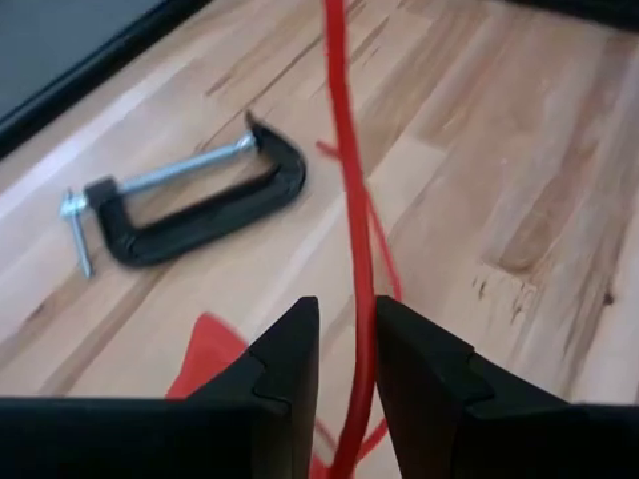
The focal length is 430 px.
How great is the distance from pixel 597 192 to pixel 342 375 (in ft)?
0.731

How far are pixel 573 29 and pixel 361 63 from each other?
20.4cm

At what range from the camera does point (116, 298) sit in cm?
27.3

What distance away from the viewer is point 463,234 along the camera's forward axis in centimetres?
29.4

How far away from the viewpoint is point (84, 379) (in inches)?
9.60

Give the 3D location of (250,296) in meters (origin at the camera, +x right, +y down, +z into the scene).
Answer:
(-0.044, 0.036, 0.272)

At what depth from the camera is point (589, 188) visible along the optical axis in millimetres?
314

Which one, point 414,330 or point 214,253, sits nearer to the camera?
point 414,330

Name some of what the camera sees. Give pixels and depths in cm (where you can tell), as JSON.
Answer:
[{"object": "red cord", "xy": [348, 160]}, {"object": "black C-clamp", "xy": [192, 200], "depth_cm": 31.5}]

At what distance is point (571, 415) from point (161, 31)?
495 millimetres

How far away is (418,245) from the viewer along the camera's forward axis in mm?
290

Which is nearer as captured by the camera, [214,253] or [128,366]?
[128,366]

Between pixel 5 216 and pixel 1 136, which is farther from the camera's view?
pixel 1 136

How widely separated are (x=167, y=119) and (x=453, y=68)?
0.258 metres

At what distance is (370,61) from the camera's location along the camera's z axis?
40.3cm

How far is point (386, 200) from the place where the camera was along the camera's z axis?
312 millimetres

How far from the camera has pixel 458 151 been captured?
337mm

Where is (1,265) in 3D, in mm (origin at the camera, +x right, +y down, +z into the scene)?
(-223, 18, 288)
